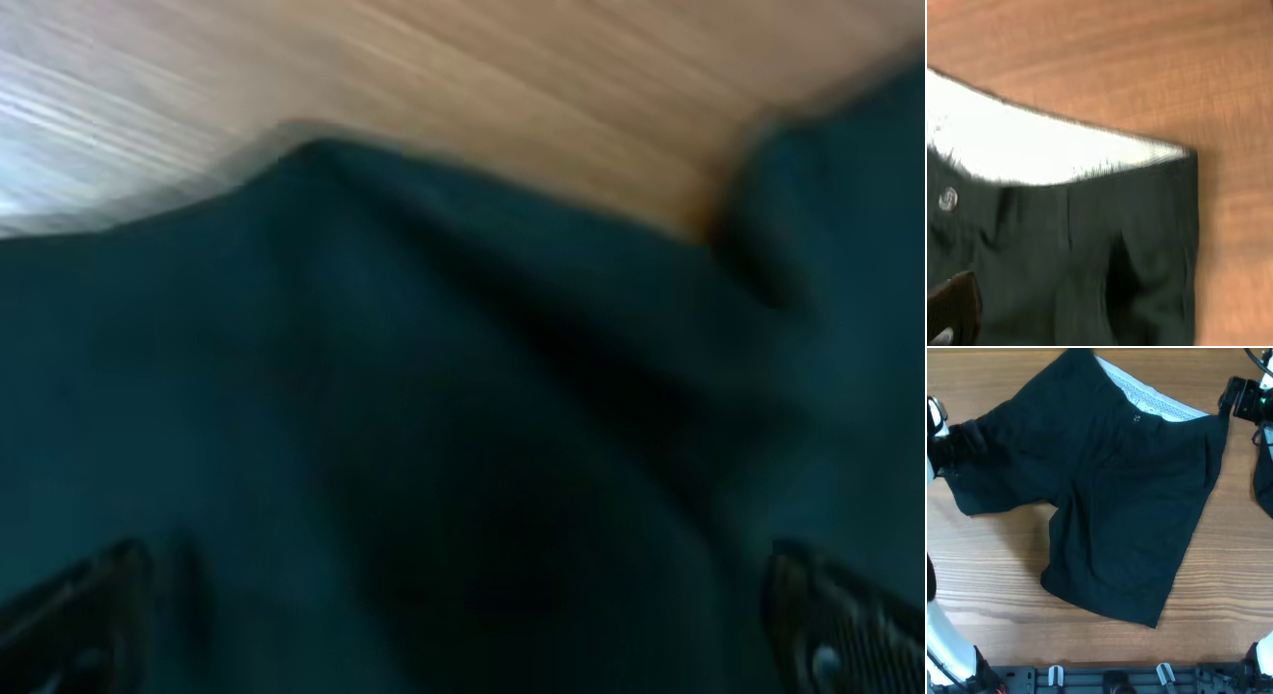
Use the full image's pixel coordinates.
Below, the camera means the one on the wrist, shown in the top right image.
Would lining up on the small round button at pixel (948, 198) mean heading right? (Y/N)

N

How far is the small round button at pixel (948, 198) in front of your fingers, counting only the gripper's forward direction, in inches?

That'd be 7.0 inches.

